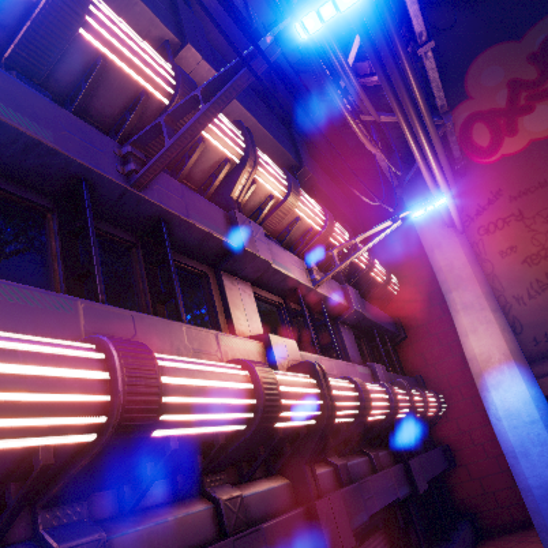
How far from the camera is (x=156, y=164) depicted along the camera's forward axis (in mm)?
5474

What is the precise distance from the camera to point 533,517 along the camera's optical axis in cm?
767

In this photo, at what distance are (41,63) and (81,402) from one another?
4.34 metres

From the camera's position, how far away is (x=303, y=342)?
9.57m

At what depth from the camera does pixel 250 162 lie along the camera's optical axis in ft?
26.4

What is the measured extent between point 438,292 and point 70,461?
14.5 m

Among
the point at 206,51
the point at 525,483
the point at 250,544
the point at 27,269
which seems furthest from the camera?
the point at 206,51

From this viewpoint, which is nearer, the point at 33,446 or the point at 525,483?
the point at 33,446

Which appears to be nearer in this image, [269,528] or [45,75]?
[269,528]

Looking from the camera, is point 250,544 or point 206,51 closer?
point 250,544

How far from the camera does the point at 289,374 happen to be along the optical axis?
5743 mm

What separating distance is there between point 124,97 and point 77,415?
4768 mm

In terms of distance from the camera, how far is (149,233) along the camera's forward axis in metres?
6.10

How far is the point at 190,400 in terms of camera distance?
3785 millimetres

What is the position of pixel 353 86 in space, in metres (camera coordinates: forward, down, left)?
(9.14, -3.70, -1.65)

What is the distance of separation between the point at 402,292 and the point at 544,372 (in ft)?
19.8

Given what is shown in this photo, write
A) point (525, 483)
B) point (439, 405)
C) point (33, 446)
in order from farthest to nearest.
point (439, 405) > point (525, 483) > point (33, 446)

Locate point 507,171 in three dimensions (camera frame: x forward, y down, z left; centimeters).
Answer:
(1348, -315, -733)

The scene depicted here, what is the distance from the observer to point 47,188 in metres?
5.04

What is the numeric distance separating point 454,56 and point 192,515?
1661 cm

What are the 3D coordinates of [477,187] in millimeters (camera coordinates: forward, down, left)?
(13833, -2705, -6558)

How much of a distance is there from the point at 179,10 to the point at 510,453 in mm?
11208

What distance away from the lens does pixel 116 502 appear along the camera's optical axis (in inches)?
152
